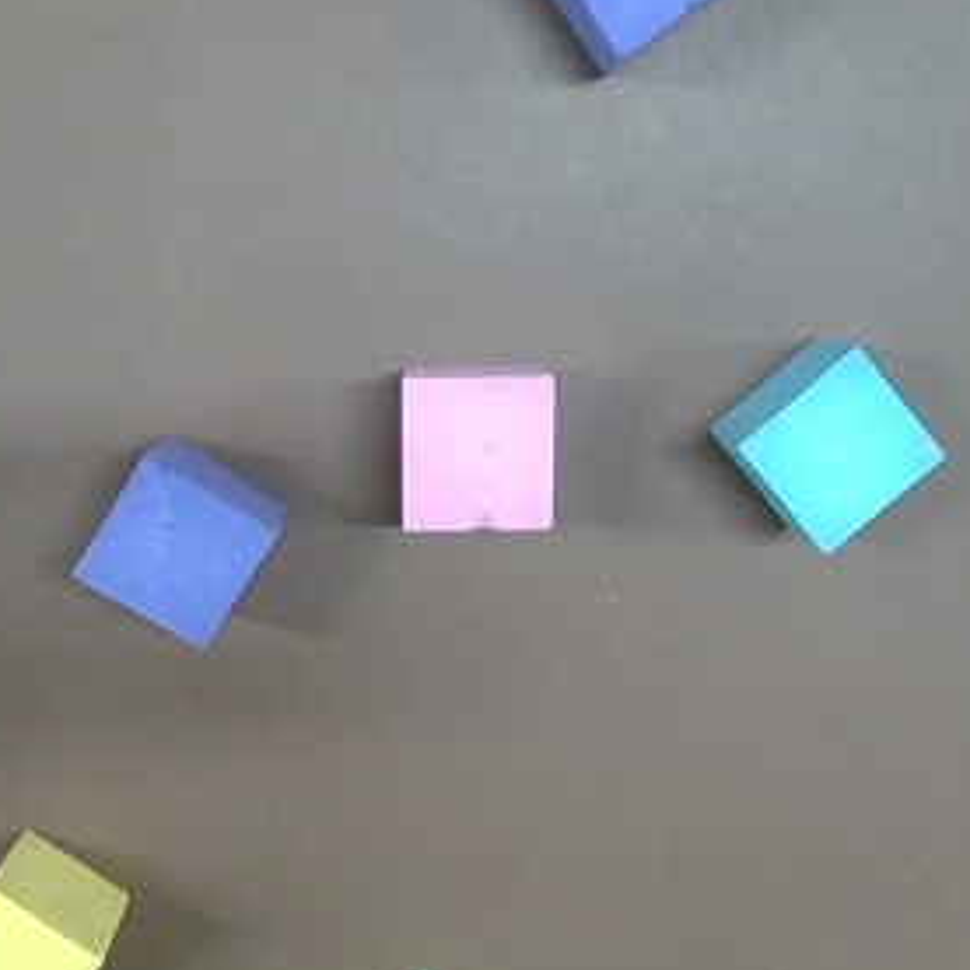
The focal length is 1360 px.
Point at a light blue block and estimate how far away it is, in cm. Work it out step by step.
Position in the image: (831, 446)
Opposite edges: (763, 496), (892, 389)
Span in pixels = sqrt((892 - 763)^2 + (496 - 389)^2) = 168 px
Physical span ≈ 6.4 cm
Depth = focal length * physical span / span in pixels = 1360 * 6.4 / 168 = 51.8 cm
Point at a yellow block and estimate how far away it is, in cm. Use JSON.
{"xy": [29, 940], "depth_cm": 57.5}
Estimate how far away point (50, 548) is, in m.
0.604
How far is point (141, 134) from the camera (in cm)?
56.7
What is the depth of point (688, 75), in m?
0.560
